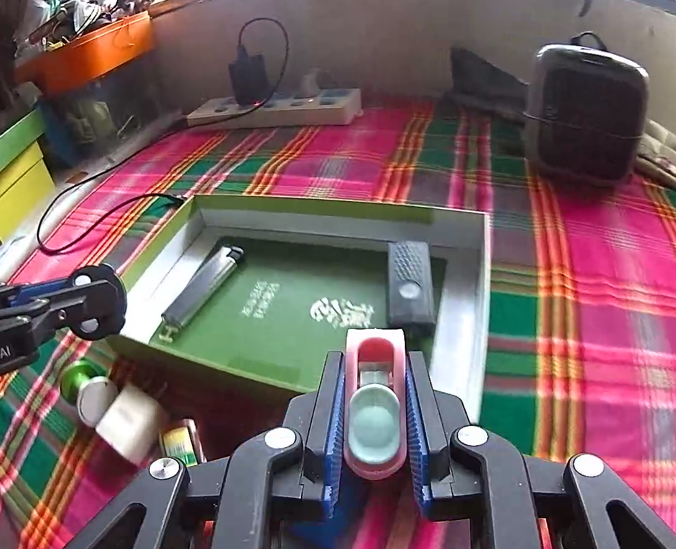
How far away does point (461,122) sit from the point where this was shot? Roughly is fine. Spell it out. Forty-three centimetres
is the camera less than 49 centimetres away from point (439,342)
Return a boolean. True
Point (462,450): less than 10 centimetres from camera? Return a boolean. True
